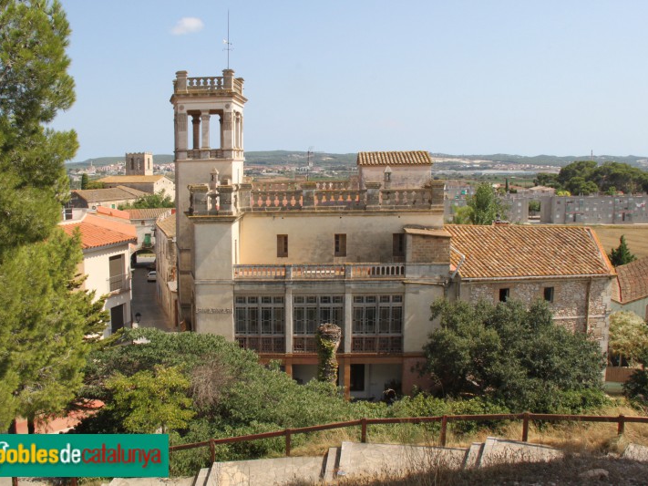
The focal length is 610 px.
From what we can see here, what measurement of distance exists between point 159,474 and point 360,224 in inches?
639

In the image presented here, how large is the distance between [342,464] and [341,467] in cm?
12

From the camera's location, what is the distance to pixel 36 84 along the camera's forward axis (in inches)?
520

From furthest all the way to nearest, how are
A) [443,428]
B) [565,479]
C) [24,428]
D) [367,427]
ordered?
[24,428], [367,427], [443,428], [565,479]

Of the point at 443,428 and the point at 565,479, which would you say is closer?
the point at 565,479

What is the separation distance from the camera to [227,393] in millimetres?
17642

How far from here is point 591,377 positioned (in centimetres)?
2077

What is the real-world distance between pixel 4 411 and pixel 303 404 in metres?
7.53

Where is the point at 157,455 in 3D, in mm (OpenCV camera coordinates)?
(-3111, 3959, 11419)

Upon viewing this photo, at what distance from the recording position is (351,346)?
24.9 metres

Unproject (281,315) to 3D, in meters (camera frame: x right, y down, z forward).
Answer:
(-1.73, 2.94, 24.73)

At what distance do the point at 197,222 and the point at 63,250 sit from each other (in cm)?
829

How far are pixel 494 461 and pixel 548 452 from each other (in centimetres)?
132

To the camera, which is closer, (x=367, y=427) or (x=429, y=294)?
(x=367, y=427)

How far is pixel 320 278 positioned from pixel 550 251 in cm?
1004

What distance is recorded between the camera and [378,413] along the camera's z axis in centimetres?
1786

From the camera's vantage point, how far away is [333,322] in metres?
24.8

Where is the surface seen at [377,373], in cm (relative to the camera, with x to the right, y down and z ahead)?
(229, 555, 2617)

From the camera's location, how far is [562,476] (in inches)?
432

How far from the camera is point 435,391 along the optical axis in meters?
22.9

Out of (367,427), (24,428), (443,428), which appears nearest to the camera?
(443,428)

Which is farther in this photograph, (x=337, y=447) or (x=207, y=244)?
(x=207, y=244)

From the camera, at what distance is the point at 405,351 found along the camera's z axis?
81.8 feet
